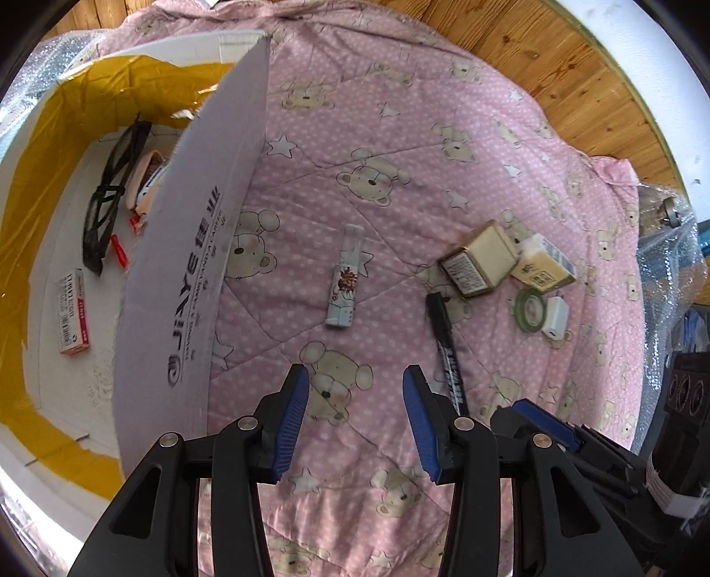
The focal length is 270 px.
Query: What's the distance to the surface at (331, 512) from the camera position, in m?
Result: Approximately 0.177m.
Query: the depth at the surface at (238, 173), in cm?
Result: Approximately 15.9cm.
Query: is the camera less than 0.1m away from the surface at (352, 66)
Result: No.
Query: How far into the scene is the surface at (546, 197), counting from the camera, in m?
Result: Approximately 0.295m.
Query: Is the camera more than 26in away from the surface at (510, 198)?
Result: No.
